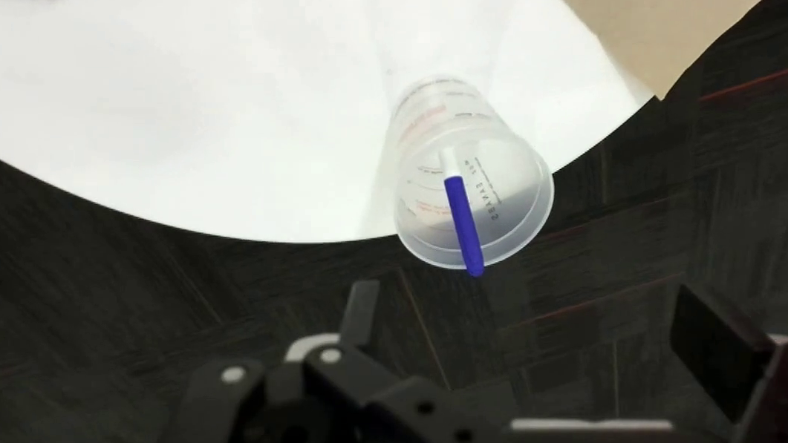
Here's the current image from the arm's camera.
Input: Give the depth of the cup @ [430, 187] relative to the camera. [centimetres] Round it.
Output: 33 cm
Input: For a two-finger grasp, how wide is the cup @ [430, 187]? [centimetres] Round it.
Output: 8 cm
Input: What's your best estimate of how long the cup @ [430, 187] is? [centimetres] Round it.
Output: 12 cm
